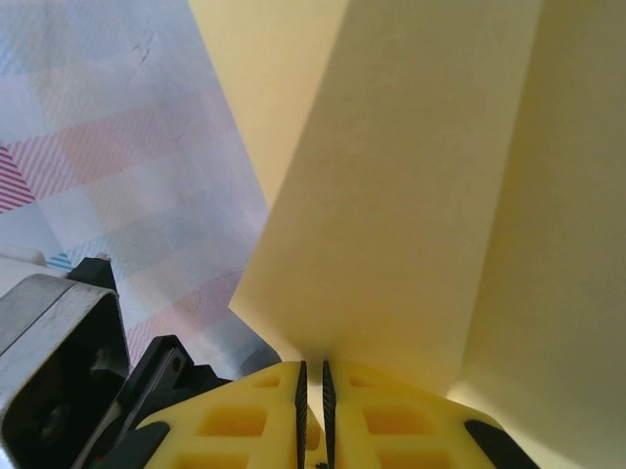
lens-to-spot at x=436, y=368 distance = 9.0 centimeters
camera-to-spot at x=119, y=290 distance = 35.9 centimeters
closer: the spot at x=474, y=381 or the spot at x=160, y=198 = the spot at x=474, y=381
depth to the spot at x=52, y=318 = 9.3 centimeters
